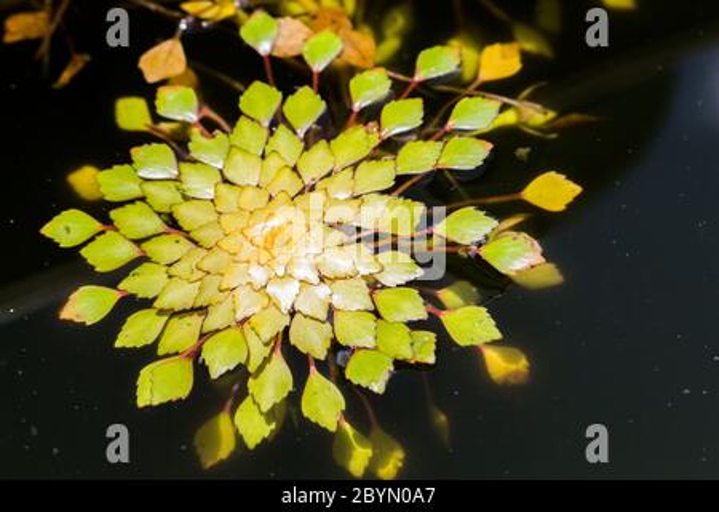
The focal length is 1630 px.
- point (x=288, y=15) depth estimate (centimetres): 58.3
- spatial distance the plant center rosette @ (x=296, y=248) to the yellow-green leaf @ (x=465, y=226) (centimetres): 5.4
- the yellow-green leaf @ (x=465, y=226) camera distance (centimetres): 51.4
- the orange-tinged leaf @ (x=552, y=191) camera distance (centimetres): 53.2
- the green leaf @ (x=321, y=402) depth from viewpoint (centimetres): 49.5
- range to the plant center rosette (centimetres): 50.6
